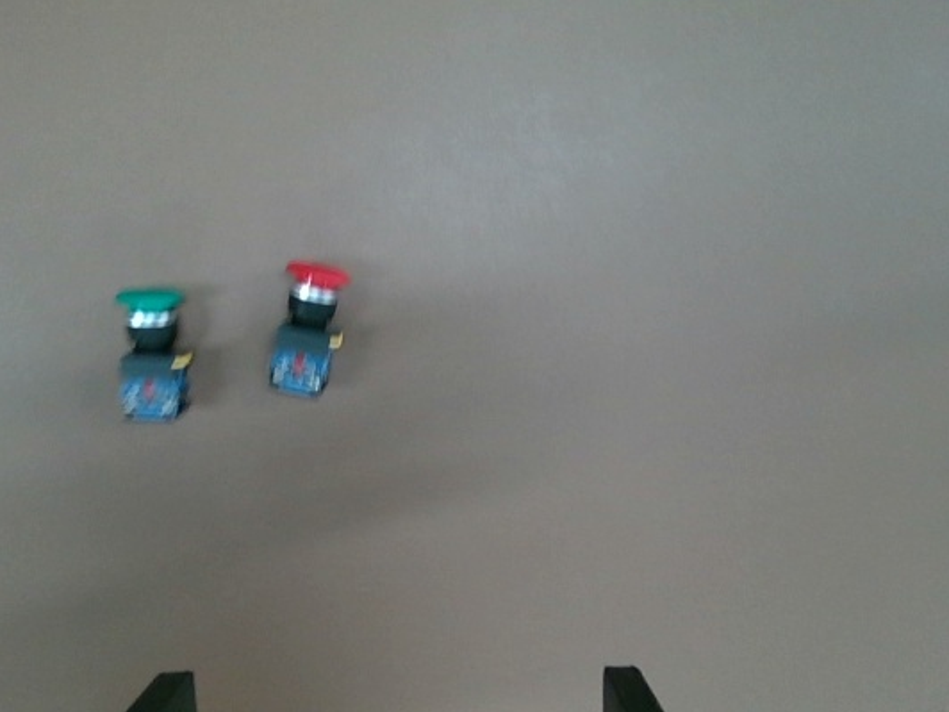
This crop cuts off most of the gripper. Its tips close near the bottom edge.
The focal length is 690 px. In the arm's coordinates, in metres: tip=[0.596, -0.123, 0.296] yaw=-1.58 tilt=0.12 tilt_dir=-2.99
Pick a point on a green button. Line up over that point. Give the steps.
Green button: at (148, 348)
Spot straight below the gripper: (416, 410)
Error right in the picture: about -0.165 m
Error up in the picture: about 0.048 m
Picture right, in the arm's axes = (cos(yaw), sin(yaw)) = (cos(-1.58), sin(-1.58)) = (-0.009, -1.000)
Picture up, in the arm's axes = (-sin(yaw), cos(yaw)) = (1.000, -0.009)
Move = error right * picture right + error up * picture up = -0.165 * (-0.009, -1.000) + 0.048 * (1.000, -0.009) = (0.049, 0.165) m
Goal = tip + move = (0.596, -0.123) + (0.049, 0.165) = (0.645, 0.042) m
Length of the move = sqrt(0.049^2 + 0.165^2) = 0.172 m
Lined up to begin with (within 0.02 m)? 0.172 >= 0.02, so no
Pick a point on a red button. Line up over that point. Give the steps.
Red button: at (316, 329)
Spot straight below the gripper: (416, 410)
Error right in the picture: about -0.061 m
Error up in the picture: about 0.057 m
Picture right, in the arm's axes = (cos(yaw), sin(yaw)) = (cos(-1.58), sin(-1.58)) = (-0.009, -1.000)
Picture up, in the arm's axes = (-sin(yaw), cos(yaw)) = (1.000, -0.009)
Move = error right * picture right + error up * picture up = -0.061 * (-0.009, -1.000) + 0.057 * (1.000, -0.009) = (0.058, 0.060) m
Goal = tip + move = (0.596, -0.123) + (0.058, 0.060) = (0.654, -0.063) m
Length of the move = sqrt(0.058^2 + 0.060^2) = 0.083 m
Lined up to begin with (within 0.02 m)? 0.083 >= 0.02, so no
